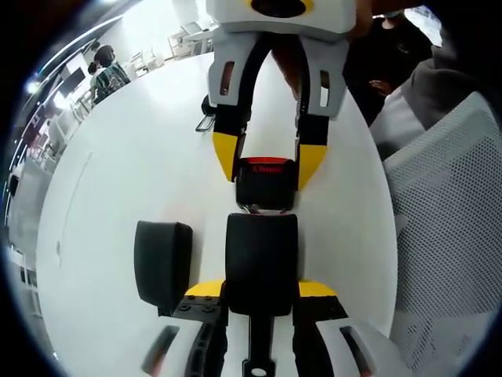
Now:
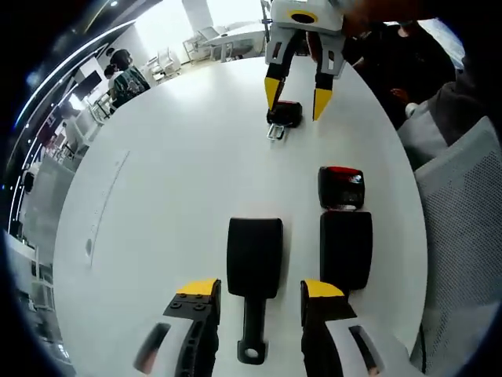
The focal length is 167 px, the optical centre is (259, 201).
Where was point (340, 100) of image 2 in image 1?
hidden
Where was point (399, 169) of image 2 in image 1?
[364, 154]
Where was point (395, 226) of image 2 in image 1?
[353, 227]
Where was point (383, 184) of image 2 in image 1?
[337, 173]
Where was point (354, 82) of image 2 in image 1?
hidden
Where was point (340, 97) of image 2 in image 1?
hidden
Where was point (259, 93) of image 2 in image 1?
hidden
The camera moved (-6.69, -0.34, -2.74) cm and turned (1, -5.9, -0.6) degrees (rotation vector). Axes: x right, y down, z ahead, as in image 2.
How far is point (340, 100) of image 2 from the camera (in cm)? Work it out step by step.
Same point in image 1: hidden, so can't triangulate
Depth ≈ 25.2 cm
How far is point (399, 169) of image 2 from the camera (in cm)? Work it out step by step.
Same point in image 1: (364, 154)
Lens distortion: too large to triangulate
Depth ≈ 17.8 cm
